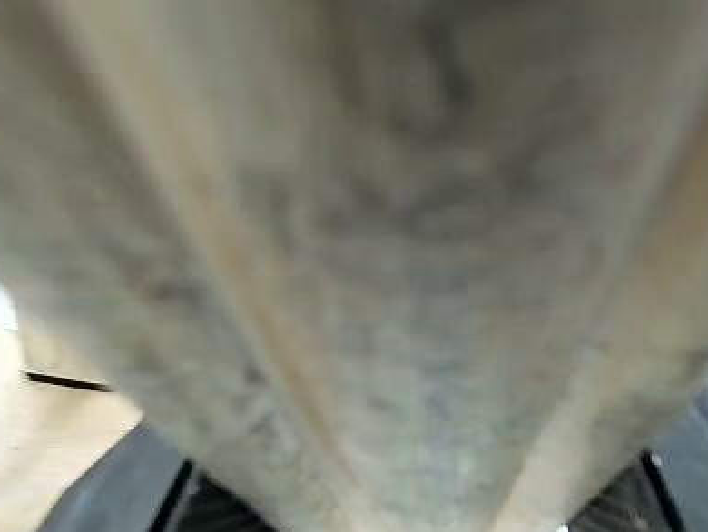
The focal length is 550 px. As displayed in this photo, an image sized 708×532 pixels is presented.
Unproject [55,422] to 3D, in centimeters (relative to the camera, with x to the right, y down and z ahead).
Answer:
(-14.1, 7.6, 28.5)

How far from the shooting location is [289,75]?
0.105ft

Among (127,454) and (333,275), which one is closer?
(333,275)

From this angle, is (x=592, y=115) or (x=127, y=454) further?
(x=127, y=454)

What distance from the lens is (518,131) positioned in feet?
0.10

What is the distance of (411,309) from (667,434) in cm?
3.9

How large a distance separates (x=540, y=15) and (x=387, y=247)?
1.7 centimetres

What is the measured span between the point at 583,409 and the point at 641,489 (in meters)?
0.01

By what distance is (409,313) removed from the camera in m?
0.04

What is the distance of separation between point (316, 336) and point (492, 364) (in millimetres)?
15

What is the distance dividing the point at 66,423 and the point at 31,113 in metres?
0.29

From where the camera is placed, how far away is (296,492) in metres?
0.07

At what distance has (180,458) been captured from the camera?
0.06 metres

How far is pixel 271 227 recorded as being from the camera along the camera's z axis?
3.9 cm

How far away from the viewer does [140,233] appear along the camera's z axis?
0.135 ft

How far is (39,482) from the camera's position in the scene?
257 millimetres

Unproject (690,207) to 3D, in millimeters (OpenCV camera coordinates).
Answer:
(23, -4, 35)

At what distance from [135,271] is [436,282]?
0.072 ft

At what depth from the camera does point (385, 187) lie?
0.04 m

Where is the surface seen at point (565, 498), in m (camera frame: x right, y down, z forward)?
(0.026, 0.029, 0.064)
